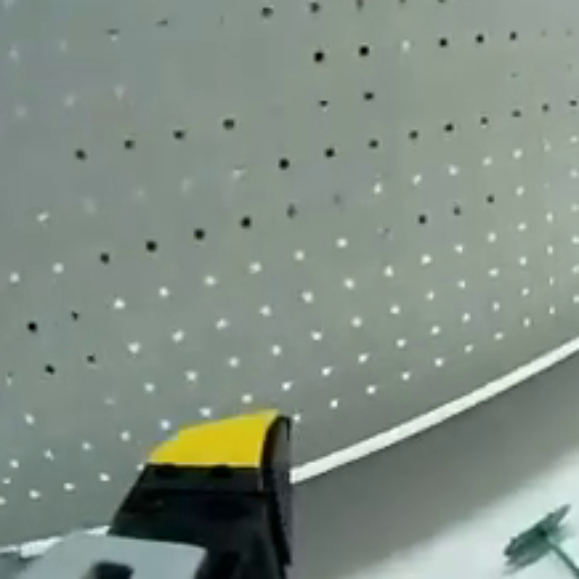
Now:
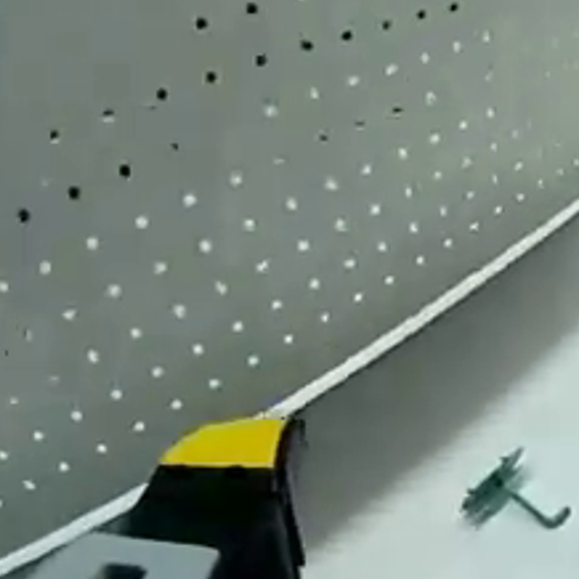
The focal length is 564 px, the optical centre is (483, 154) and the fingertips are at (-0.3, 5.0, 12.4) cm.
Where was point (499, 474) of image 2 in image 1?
[544, 526]
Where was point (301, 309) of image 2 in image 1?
[385, 364]
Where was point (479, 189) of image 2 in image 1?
[560, 277]
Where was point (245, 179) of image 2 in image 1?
[350, 243]
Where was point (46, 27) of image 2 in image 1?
[186, 91]
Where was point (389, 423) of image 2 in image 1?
[450, 477]
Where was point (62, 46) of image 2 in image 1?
[199, 109]
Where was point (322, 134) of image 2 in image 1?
[422, 213]
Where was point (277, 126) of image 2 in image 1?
[382, 202]
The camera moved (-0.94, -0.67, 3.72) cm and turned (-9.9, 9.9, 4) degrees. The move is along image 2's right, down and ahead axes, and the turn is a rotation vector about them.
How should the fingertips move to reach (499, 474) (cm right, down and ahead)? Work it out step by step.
Same point in image 1: (544, 526)
Lens distortion: too large to triangulate
Depth by eye ≈ 24.5 cm
Right of the camera ≈ 0.8 cm
Down from the camera ≈ 15.7 cm
Offset = (right, down, depth) − fingertips = (0.8, 15.7, 24.5) − (-0.3, 5.0, 12.4) = (1.1, 10.7, 12.1) cm
Would closing now pinch that exact spot? no
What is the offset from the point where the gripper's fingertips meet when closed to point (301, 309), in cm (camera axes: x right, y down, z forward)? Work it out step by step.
Same point in image 1: (385, 364)
Lens distortion: too large to triangulate
Depth by eye ≈ 29.7 cm
Right of the camera ≈ -10.3 cm
Down from the camera ≈ 8.7 cm
Offset = (right, down, depth) − fingertips = (-10.3, 8.7, 29.7) − (-0.3, 5.0, 12.4) = (-10.0, 3.7, 17.3) cm
Would closing now pinch that exact spot? no
